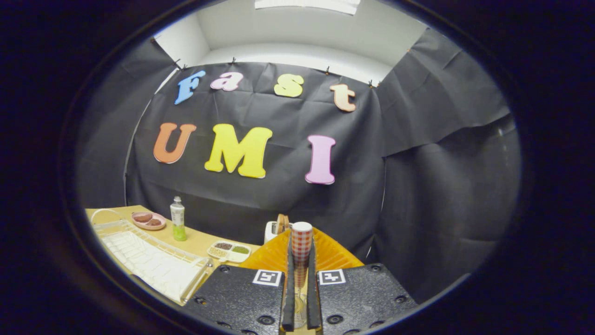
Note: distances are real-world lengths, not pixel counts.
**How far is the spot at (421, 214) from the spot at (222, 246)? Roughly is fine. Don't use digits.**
Eighty-four centimetres.

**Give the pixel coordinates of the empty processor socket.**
No empty processor socket in this image.

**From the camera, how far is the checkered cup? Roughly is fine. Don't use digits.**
Ten centimetres.

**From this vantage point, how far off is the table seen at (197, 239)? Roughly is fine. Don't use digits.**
Forty-eight centimetres.

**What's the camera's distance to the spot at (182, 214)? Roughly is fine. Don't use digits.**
Forty-three centimetres.

